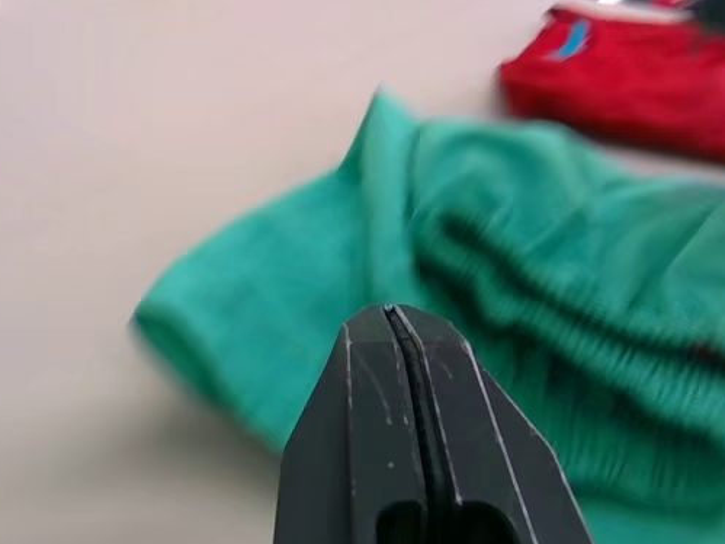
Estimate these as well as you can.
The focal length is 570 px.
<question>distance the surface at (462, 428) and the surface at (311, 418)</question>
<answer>17 mm</answer>
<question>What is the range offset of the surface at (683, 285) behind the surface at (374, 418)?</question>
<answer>95 mm</answer>
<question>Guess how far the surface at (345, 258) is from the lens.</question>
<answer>166 mm</answer>
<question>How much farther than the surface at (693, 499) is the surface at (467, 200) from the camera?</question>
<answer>40 mm</answer>
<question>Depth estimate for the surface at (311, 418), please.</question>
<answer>67 mm</answer>
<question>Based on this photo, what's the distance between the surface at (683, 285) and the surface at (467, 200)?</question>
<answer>63 mm</answer>
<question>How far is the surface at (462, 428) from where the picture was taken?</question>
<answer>64 mm</answer>
